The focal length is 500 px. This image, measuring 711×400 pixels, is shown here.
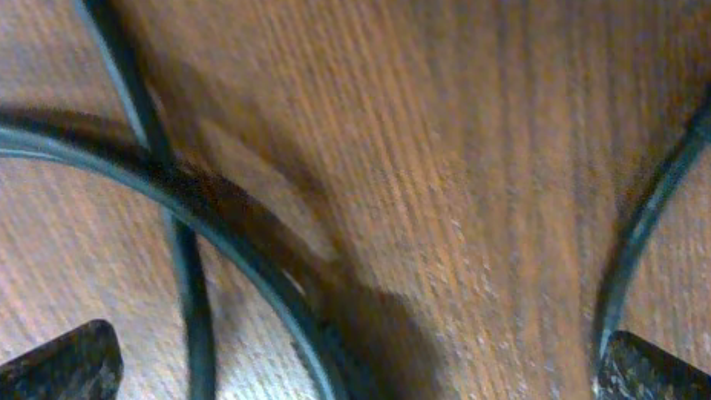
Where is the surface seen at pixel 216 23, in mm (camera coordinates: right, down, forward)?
(-27, -35, 98)

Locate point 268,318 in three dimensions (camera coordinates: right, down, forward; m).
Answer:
(-0.020, 0.027, 0.116)

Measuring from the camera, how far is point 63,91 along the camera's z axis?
0.325 ft

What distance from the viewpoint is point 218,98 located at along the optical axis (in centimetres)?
10.1

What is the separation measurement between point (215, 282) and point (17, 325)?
0.044 metres

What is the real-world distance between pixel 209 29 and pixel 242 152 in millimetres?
25

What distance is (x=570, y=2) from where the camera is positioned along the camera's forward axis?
0.101 meters

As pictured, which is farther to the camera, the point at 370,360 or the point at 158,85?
the point at 370,360

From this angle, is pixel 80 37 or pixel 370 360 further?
pixel 370 360

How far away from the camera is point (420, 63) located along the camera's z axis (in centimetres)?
10.3

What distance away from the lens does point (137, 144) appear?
4.04 inches

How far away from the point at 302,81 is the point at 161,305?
5.9 centimetres

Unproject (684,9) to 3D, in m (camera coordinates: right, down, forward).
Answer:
(0.071, -0.041, 0.103)

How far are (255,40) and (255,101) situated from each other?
12 millimetres

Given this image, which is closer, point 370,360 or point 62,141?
point 62,141

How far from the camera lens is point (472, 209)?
112 millimetres

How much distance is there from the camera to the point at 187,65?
0.099 metres

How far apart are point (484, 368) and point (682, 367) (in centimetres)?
5.2

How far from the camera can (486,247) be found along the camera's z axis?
115mm

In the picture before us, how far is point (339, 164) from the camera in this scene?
4.22 inches

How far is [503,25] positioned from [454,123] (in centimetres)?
2.3
